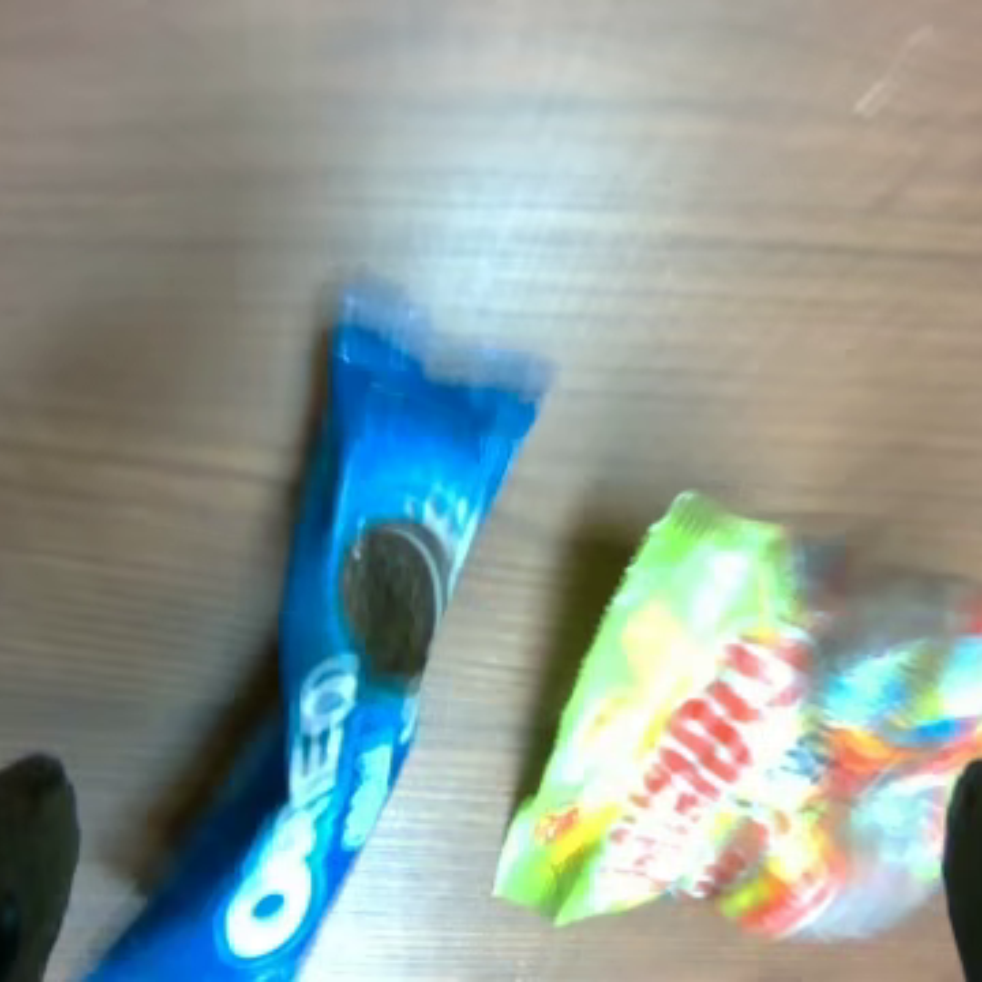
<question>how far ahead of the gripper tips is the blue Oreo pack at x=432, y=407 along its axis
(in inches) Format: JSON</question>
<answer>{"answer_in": 5.4}</answer>
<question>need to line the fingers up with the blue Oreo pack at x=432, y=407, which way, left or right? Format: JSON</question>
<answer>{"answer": "left"}</answer>
